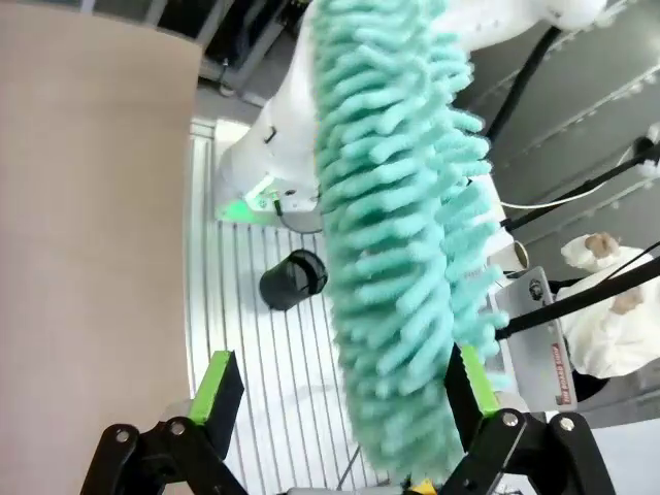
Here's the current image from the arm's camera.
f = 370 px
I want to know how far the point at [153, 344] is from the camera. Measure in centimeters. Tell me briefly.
In this image, the depth of the point at [153, 344] is roughly 38 cm.
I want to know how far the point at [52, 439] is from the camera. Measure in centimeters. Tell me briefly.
In this image, the depth of the point at [52, 439] is roughly 27 cm.
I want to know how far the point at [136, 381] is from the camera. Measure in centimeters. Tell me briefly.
In this image, the depth of the point at [136, 381] is roughly 36 cm.
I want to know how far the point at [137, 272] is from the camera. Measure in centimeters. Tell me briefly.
In this image, the depth of the point at [137, 272] is roughly 41 cm.
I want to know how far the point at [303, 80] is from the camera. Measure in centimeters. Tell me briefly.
In this image, the depth of the point at [303, 80] is roughly 54 cm.
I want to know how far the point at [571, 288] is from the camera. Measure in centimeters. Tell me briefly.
In this image, the depth of the point at [571, 288] is roughly 129 cm.
